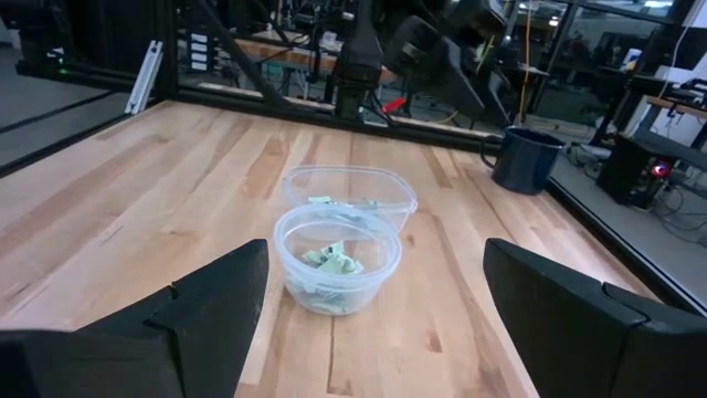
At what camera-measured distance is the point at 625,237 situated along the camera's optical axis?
47.8 cm

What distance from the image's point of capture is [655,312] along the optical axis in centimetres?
6.3

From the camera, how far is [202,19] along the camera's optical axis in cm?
65.1

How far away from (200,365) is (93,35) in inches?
36.29

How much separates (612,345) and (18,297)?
345 millimetres

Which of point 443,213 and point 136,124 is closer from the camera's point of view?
point 443,213

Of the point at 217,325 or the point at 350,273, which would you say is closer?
the point at 217,325

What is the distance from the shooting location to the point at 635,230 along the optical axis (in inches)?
99.01

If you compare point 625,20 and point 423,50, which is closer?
point 423,50

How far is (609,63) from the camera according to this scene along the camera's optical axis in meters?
3.675

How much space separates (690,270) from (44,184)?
9.810 feet

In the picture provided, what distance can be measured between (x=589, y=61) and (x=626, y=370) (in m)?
4.634

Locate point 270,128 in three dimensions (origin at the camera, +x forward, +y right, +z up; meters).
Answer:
(0.656, -0.148, 0.126)

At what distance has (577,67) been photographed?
376.7cm

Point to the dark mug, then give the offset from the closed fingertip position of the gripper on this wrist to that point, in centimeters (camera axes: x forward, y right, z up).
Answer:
(529, 157), offset (46.3, 27.5, 8.3)

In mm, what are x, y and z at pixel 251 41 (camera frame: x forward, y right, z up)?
(1609, -450, 702)

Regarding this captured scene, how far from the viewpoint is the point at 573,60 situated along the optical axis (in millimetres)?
3751

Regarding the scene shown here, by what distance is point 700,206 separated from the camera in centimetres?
291.3
